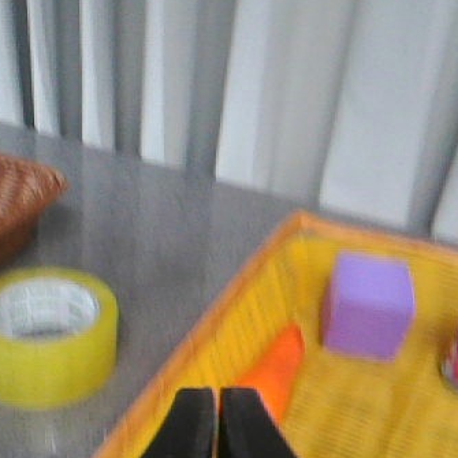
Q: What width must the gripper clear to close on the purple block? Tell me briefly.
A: I'd say 7.0cm.
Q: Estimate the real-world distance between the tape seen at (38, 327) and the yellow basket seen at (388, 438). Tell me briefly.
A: It's about 27.5cm.
